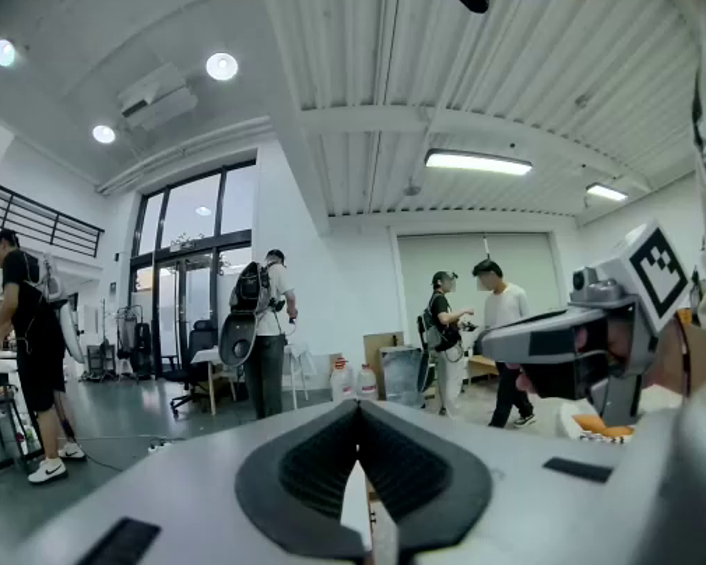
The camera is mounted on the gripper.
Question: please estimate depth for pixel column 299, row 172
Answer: 1.98 m from the camera.

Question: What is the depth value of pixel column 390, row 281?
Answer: About 3.41 m.

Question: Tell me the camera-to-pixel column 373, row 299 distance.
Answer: Roughly 3.35 m from the viewpoint.

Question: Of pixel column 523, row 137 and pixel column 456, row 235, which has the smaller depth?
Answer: Pixel column 523, row 137 is nearer.

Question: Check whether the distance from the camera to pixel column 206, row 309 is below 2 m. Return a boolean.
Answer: false

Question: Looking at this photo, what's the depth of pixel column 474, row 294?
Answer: 3.48 m from the camera.

